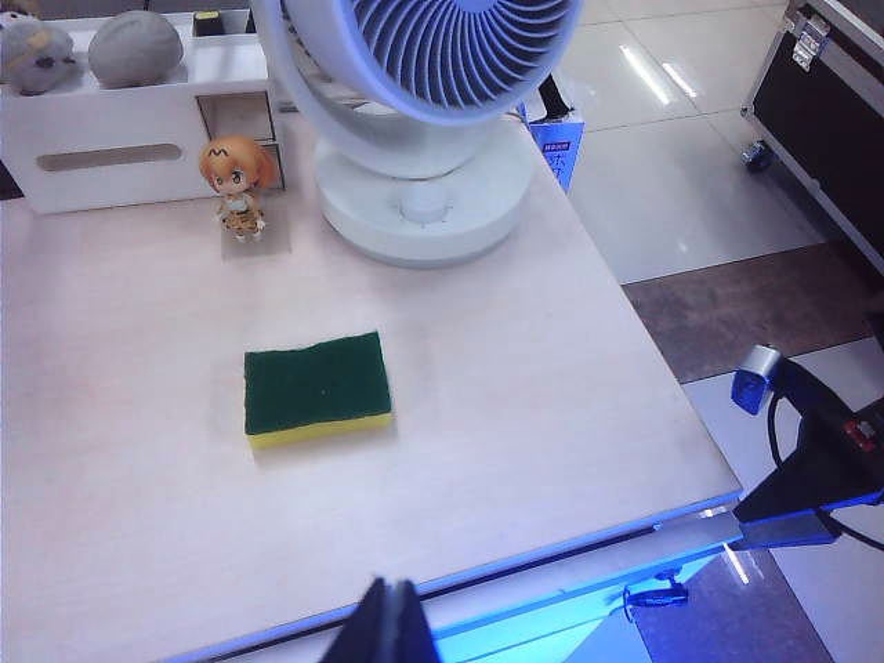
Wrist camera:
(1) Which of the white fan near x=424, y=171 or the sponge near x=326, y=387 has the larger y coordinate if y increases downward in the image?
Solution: The sponge.
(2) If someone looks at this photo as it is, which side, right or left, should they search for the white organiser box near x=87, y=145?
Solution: Left.
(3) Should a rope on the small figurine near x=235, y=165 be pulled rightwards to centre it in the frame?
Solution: Yes.
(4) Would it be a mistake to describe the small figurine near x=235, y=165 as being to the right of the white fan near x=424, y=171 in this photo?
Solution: Yes.
